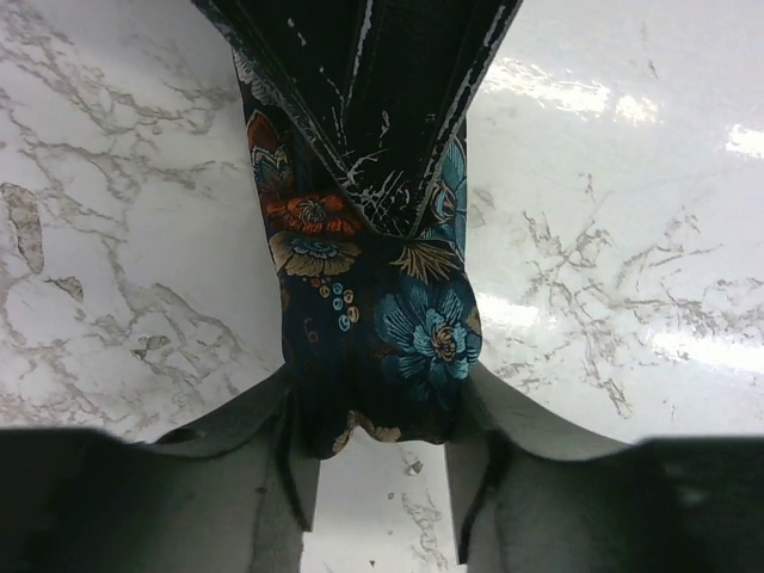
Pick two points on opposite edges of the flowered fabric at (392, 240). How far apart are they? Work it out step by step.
Actual span ≈ 5.4 cm
Edge pixels: (273, 260), (464, 229)
Span in the image = sqrt((464 - 273)^2 + (260 - 229)^2) = 193 px
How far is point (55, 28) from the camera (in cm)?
12.6
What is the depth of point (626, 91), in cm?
14.2
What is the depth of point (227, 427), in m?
0.078
